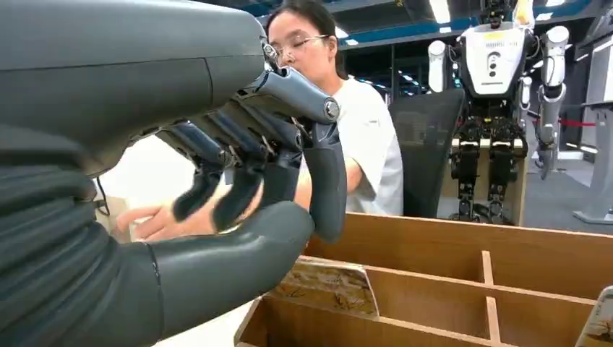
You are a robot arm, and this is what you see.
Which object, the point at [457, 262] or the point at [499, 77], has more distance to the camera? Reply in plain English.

Looks like the point at [499, 77].

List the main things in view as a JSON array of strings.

["robotic hand", "person wearing glasses", "divided wooden box", "office chair", "humanoid robot", "ceiling lights"]

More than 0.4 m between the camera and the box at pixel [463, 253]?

No.

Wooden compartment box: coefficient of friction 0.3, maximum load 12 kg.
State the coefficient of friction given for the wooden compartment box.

It is 0.3.

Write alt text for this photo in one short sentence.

A dark robotic hand hovers over a divided wooden box while a person in glasses sits behind it.

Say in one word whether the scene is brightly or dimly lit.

Bright

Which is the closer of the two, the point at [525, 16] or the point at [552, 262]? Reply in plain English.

The point at [552, 262], by the look of it.

